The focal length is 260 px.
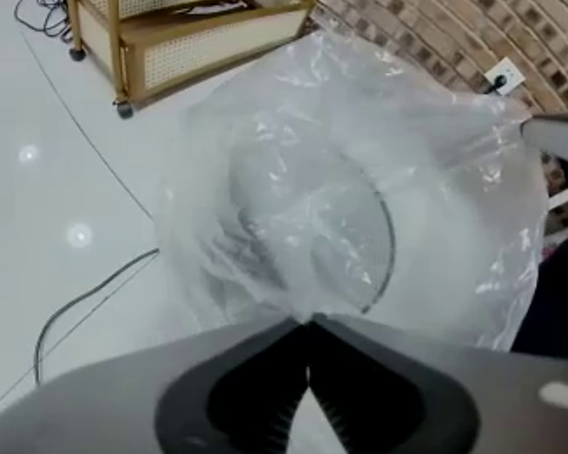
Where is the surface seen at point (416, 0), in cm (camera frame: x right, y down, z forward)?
(37.8, -63.7, 53.4)

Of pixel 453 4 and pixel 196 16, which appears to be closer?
pixel 453 4

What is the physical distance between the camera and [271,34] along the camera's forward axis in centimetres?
65.2

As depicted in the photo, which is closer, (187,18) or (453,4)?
(453,4)

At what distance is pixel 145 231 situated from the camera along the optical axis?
46.2 cm

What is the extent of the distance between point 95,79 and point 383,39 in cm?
83.6

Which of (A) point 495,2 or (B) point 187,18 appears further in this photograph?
(B) point 187,18

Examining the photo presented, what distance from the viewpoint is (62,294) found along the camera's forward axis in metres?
0.376

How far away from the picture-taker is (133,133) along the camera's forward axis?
1.668ft

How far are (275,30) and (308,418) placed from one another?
0.956 m

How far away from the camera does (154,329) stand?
42.0 cm

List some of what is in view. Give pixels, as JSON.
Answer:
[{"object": "film", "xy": [346, 191]}]

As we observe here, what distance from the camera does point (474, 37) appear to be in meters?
0.513

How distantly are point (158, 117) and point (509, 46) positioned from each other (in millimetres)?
936

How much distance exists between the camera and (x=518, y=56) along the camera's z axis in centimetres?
47.2

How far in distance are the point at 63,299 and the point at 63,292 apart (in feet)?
0.038

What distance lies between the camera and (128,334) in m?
0.401

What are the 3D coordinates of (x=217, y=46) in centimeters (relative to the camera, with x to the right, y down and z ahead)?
(-16.7, -42.9, 53.7)
